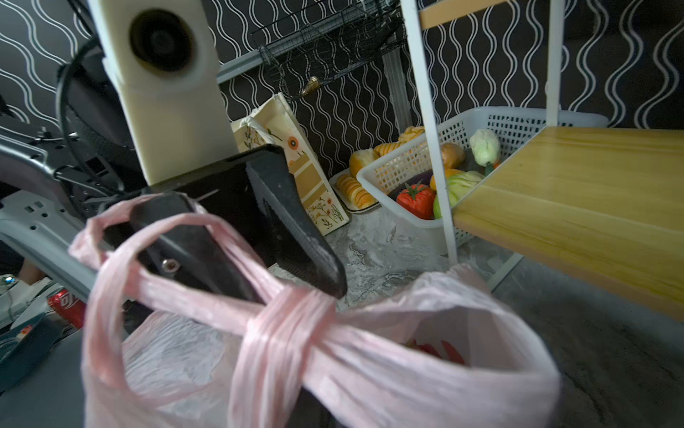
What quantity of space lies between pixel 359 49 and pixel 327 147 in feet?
0.894

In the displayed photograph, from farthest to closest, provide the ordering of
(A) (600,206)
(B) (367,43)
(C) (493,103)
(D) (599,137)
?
(B) (367,43) → (C) (493,103) → (D) (599,137) → (A) (600,206)

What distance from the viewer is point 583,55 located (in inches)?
14.99

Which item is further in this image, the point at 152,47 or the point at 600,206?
the point at 600,206

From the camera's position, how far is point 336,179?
774 mm

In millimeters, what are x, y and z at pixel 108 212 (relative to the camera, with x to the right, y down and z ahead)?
(-102, 2, 110)

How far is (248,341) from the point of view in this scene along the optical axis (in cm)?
7.2

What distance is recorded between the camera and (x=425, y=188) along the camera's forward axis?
46.2cm

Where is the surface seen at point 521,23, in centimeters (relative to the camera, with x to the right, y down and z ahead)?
(35.0, -31.5, 43.4)

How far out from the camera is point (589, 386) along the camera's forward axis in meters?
0.234

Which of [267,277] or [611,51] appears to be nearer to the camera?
[267,277]

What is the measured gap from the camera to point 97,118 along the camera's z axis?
15.5 centimetres

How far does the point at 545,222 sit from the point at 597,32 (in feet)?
1.217

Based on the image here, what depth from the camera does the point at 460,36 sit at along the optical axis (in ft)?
1.777

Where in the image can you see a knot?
[289, 318]

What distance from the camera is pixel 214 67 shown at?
0.112 metres

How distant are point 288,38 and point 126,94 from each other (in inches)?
24.13

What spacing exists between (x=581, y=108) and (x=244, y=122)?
1.929 ft
